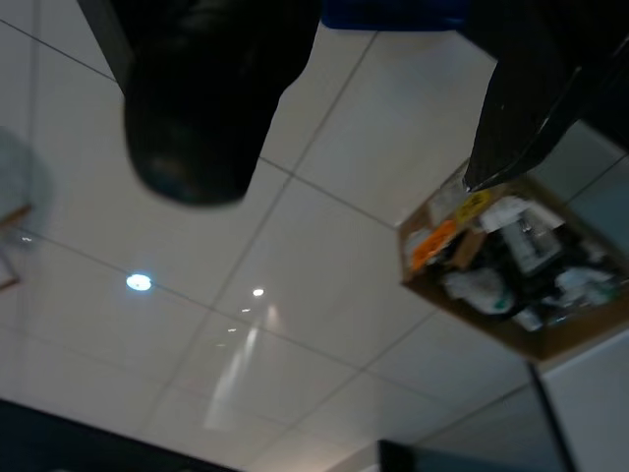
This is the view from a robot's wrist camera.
Which one is more distant from the lens: the spot at x=124, y=26 or the spot at x=522, y=200?
The spot at x=522, y=200 is farther.
Report the depth value at the spot at x=536, y=227.
Somewhere near 22.0 inches.
How far from the camera would you say the spot at x=554, y=268 is?
Its depth is about 22.8 inches.
how far away is the spot at x=478, y=204 from the camera in this shot
The depth is 21.2 inches.
How far away does the spot at x=562, y=230 sit from the point where this was shot?
I'd say 22.3 inches.
Report the depth value at the spot at x=528, y=242.
Somewhere near 21.8 inches.
Tell me the distance between the spot at x=536, y=227 and the spot at x=522, y=200.
2.5 inches or so.
